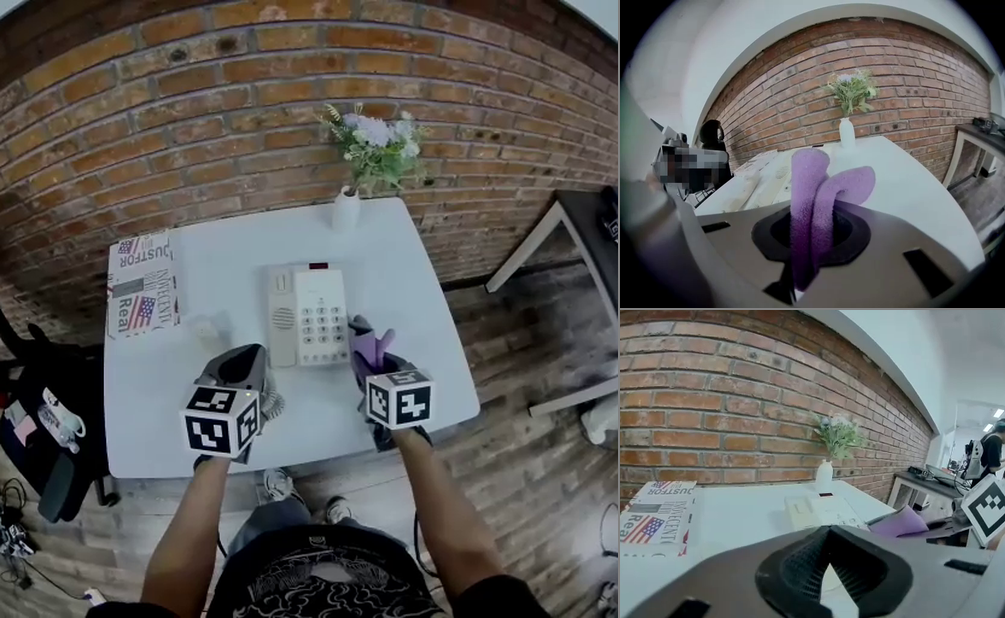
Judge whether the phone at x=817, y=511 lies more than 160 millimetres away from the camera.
Yes.
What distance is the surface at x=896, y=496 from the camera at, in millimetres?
~1073 millimetres.
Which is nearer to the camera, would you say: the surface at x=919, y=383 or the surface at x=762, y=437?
The surface at x=762, y=437.
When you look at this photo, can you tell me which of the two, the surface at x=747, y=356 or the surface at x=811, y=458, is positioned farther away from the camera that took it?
The surface at x=811, y=458.
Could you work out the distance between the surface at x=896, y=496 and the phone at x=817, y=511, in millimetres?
~1150 millimetres.
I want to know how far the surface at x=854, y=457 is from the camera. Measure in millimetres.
~715 millimetres.
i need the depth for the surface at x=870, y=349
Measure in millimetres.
~450 millimetres.
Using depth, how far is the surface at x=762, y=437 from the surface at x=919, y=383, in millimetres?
~1114 millimetres.
